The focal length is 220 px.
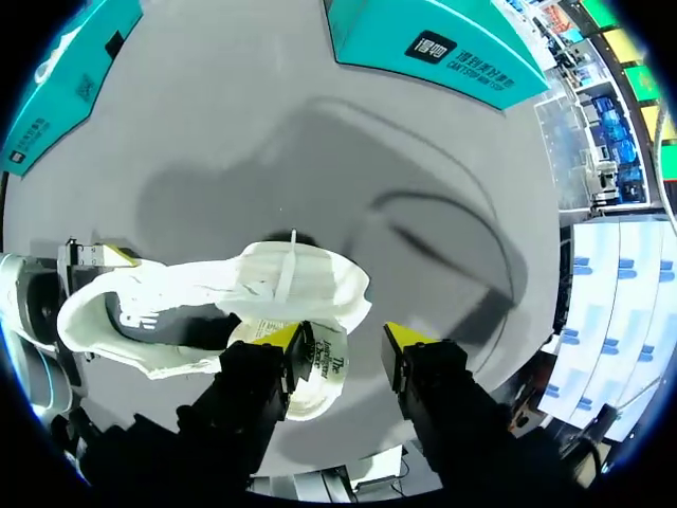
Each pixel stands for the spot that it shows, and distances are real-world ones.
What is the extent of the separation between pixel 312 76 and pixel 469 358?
0.482 metres

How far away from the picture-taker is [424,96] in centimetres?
26.4

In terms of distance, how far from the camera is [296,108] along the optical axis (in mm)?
217

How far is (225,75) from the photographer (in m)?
0.190

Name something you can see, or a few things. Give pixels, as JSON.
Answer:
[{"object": "tongue", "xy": [323, 370]}]

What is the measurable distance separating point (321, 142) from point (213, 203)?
0.431ft

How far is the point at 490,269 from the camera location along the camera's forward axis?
0.305m

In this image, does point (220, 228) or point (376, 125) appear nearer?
point (220, 228)

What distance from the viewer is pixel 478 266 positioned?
0.971ft

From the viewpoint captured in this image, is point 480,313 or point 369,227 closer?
point 369,227

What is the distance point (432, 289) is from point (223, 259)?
249 mm

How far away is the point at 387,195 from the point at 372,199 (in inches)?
0.78

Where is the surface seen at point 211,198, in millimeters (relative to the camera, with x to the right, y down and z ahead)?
(-132, -47, 197)

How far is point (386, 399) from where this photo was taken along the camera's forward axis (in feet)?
0.846

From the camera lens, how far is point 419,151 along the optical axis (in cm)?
26.1

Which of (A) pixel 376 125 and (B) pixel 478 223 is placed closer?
(A) pixel 376 125

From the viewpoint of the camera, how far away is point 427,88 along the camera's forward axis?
26.7cm

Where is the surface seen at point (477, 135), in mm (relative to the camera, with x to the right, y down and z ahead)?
(231, -183, 296)
